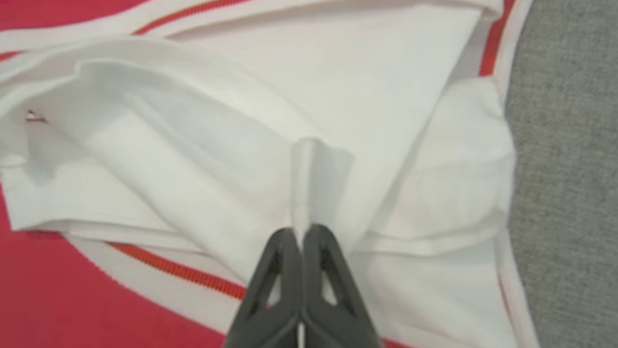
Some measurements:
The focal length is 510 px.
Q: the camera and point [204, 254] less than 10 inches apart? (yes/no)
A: Yes
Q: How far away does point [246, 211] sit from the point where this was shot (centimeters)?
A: About 13.1 centimeters from the camera.
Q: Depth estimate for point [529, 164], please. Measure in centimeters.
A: It's roughly 13.3 centimeters from the lens.
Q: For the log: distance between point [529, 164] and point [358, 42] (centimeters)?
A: The distance is about 5.4 centimeters.
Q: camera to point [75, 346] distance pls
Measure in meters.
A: Depth: 0.142 meters.
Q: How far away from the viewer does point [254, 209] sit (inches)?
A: About 5.1 inches from the camera.
